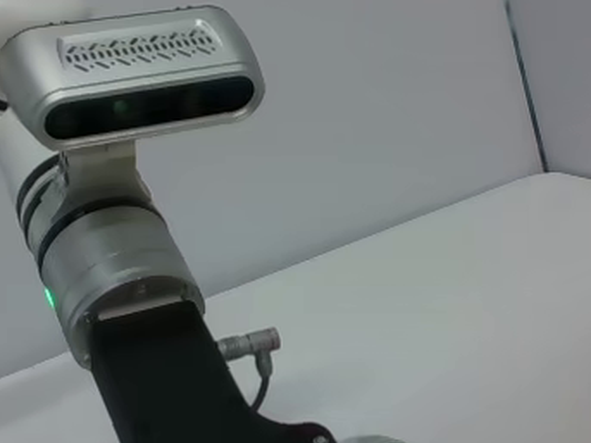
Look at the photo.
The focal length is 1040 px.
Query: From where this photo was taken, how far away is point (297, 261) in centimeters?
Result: Point (297, 261) sits about 90.0 cm away.
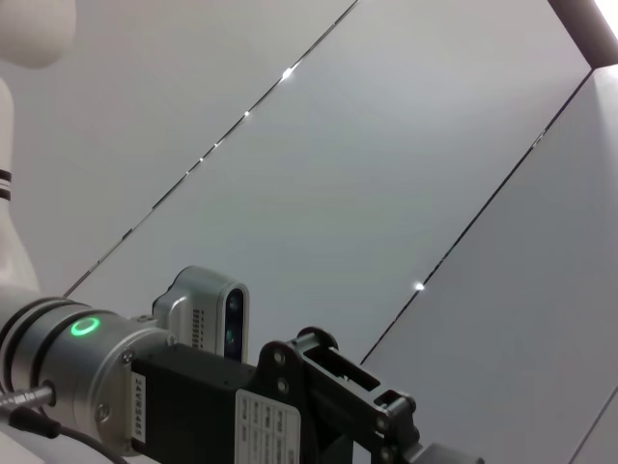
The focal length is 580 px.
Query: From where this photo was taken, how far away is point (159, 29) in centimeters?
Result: Point (159, 29) sits about 74.9 cm away.
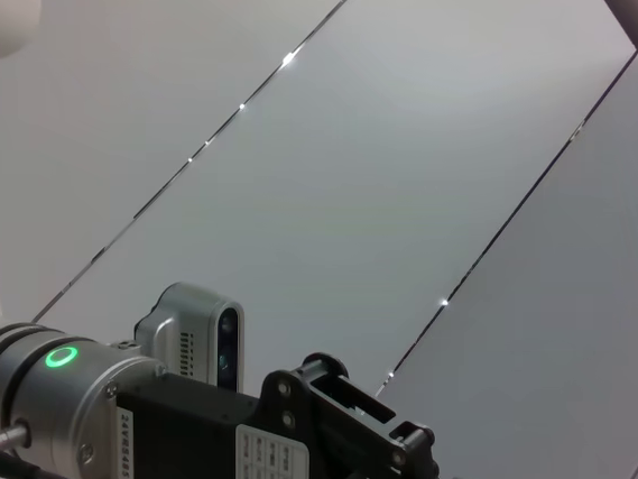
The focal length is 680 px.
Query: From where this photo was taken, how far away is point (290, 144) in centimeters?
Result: Point (290, 144) sits about 84.3 cm away.
